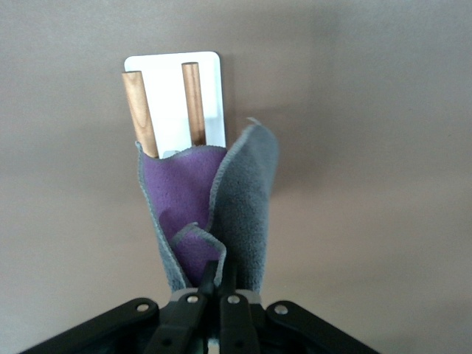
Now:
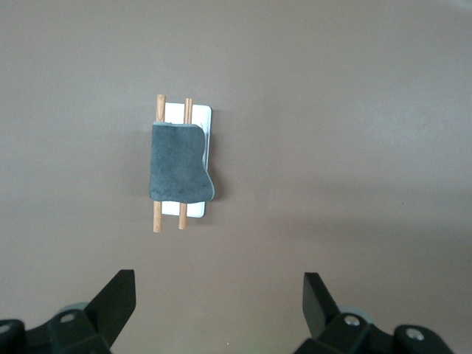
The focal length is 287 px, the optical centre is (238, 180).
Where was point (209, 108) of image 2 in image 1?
[215, 54]
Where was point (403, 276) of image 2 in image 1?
out of view
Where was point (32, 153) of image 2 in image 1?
out of view
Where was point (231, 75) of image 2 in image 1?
out of view
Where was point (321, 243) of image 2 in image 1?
[390, 222]
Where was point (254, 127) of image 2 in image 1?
[297, 78]
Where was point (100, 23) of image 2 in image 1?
out of view
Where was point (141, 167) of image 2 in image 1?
[117, 170]
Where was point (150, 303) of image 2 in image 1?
hidden
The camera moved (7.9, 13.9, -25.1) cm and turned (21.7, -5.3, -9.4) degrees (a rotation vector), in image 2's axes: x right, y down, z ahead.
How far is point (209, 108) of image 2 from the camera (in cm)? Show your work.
Same point in image 1: (215, 54)
Lens distortion: small
With the camera's turn undone = (215, 54) rotated by (-21.7, 5.3, 9.4) degrees = (253, 170)
Shift in y = 170 - 108 = 62 px
Pixels from centre = 170 - 180 = -10 px
Depth = (focal length * move down - pixels from centre * move ahead) / shift = (287 * 13.9 - (-10) * (-25.1)) / 62 = (3989.3 - 251) / 62 = 3738.3 / 62 = 60.3 cm
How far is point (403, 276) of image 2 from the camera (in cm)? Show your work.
Same point in image 1: out of view, so can't triangulate
Estimated depth ≈ 63.1 cm
